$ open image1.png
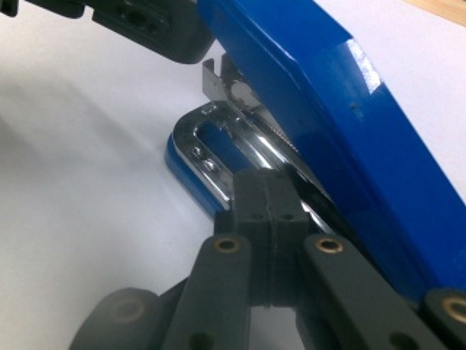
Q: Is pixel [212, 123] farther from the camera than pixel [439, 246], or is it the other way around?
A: pixel [212, 123]
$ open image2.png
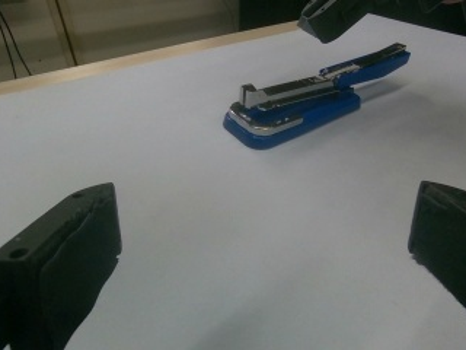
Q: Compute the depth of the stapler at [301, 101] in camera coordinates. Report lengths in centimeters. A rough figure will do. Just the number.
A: 27
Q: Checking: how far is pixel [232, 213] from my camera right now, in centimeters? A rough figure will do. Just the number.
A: 20
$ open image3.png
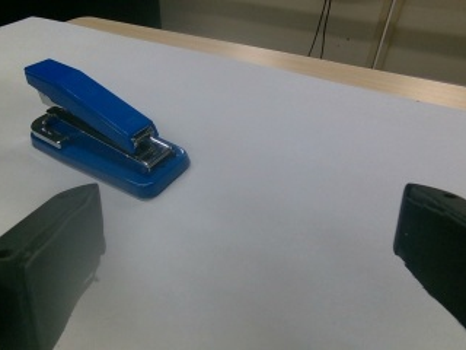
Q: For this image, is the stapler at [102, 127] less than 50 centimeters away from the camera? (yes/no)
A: Yes.
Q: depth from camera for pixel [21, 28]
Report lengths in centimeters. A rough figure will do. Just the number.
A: 47
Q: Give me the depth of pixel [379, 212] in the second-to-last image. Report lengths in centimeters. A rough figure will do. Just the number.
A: 20
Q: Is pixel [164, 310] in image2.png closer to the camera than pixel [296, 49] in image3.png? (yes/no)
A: Yes.
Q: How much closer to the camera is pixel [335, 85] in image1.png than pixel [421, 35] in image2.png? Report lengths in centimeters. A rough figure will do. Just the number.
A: 42
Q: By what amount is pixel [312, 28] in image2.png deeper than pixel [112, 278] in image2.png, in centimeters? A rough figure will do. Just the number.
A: 6
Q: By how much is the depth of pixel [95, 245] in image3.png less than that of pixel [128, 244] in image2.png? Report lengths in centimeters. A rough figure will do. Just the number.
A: 10
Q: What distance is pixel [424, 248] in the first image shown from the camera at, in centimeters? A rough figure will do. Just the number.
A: 8
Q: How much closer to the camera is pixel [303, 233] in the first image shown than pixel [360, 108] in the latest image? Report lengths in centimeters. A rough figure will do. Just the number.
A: 22
